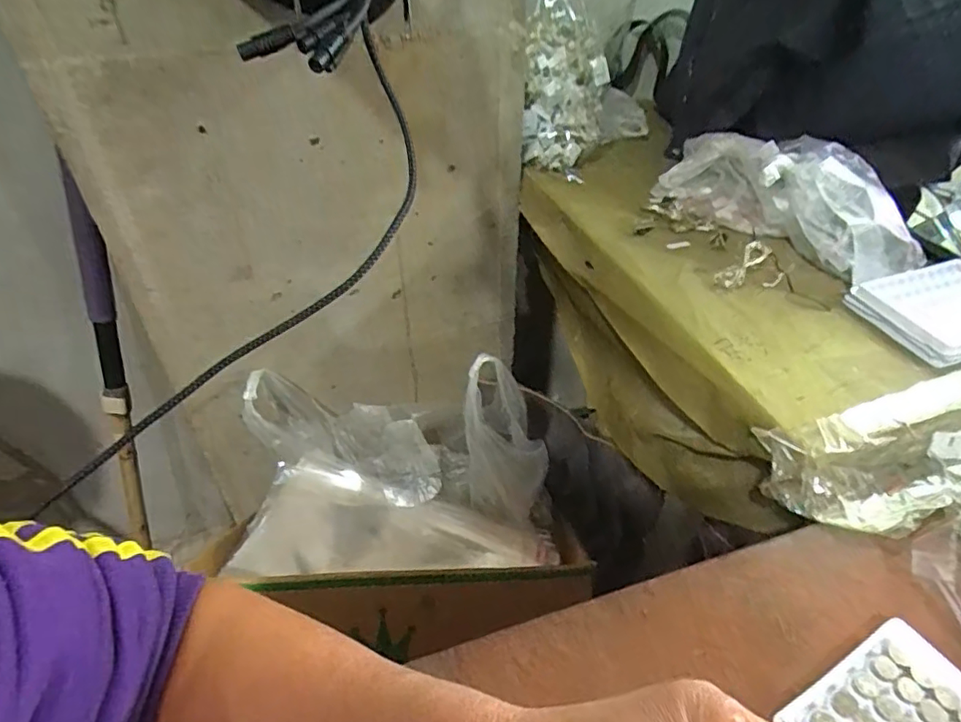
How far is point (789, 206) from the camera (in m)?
0.542
